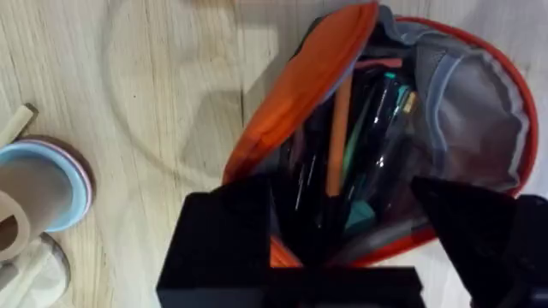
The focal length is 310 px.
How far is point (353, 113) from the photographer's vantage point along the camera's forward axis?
0.704 ft

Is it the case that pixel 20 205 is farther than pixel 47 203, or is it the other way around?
pixel 47 203

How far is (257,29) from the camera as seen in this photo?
22.2 centimetres

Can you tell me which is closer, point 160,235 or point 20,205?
point 20,205

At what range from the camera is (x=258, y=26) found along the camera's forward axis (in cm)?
22.1

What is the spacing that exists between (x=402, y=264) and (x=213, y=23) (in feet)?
0.860

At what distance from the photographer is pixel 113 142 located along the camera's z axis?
0.254 m

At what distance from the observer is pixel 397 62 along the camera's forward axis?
0.663 feet

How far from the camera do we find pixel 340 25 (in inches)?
6.95

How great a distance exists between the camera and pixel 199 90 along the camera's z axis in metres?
0.238

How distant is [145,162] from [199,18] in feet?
0.402

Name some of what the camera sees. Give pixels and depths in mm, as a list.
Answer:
- pale blue-rimmed roll (38, 185): 224 mm
- bag (306, 75): 173 mm

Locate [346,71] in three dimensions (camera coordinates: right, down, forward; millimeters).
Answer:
(40, -46, 168)

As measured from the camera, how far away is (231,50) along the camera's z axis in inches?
8.95

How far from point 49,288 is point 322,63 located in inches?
12.78

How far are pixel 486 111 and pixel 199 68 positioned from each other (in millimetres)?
192

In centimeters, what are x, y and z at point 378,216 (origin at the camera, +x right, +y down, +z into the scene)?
(7.6, 4.2, 22.2)

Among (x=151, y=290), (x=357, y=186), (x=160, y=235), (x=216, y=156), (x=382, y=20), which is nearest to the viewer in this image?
(x=382, y=20)
